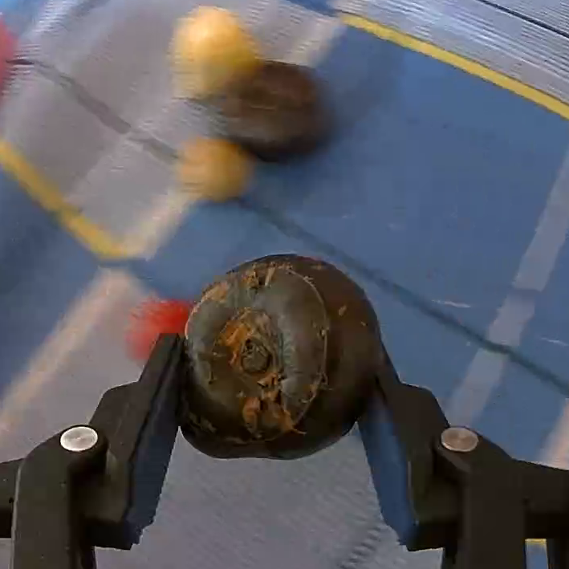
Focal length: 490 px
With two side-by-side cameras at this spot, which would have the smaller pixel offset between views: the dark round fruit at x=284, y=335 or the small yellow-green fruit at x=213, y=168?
the small yellow-green fruit
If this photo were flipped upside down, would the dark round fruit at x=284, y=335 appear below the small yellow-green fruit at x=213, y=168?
no
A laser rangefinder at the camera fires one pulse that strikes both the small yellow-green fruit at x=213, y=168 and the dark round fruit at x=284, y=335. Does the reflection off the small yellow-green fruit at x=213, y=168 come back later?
yes
